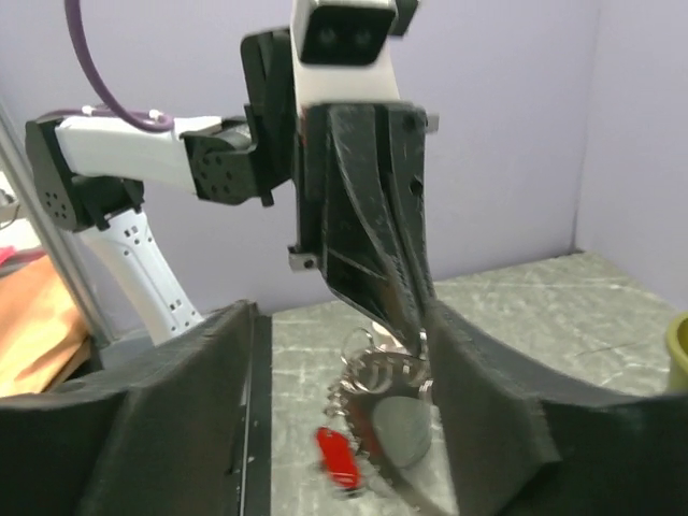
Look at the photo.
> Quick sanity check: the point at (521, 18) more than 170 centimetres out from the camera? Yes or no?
No
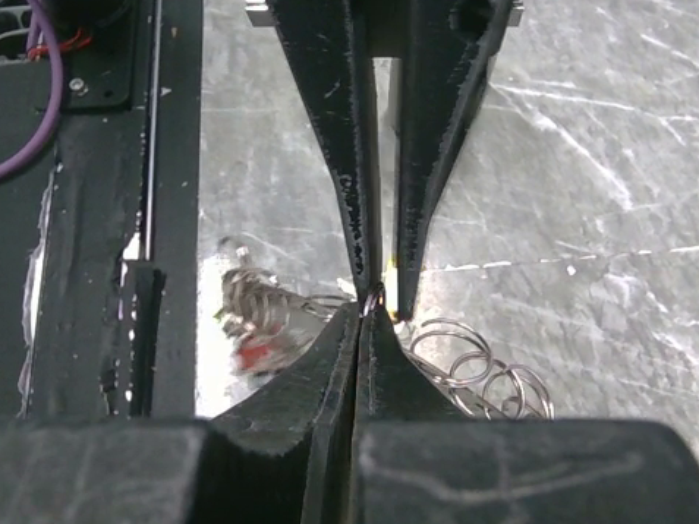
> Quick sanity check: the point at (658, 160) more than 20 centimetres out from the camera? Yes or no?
Yes
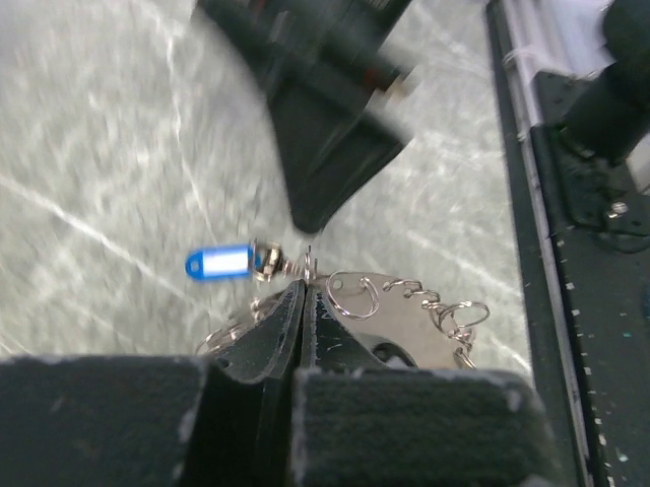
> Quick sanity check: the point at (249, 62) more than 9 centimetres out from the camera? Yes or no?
Yes
